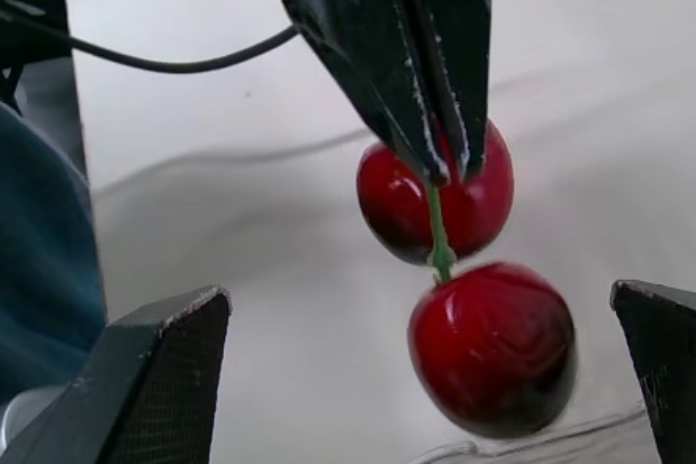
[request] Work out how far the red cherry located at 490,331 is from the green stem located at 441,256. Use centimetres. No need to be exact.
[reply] 2
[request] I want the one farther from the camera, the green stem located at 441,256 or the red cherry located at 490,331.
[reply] green stem
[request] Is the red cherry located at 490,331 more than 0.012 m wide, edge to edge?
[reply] yes
